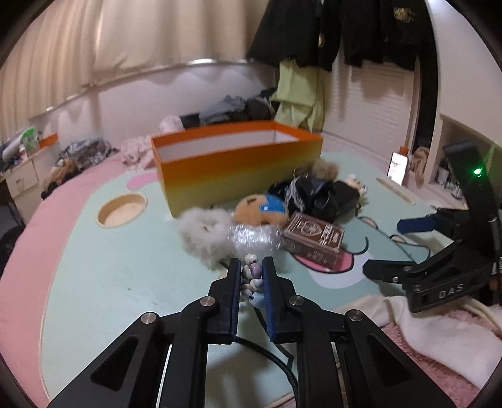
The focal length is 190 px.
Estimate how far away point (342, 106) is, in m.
0.853
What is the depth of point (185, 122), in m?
0.978
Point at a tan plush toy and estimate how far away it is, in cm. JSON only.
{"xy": [257, 210], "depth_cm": 17.2}
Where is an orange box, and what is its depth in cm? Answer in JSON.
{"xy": [206, 166], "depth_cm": 19.0}
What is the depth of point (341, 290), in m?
0.138
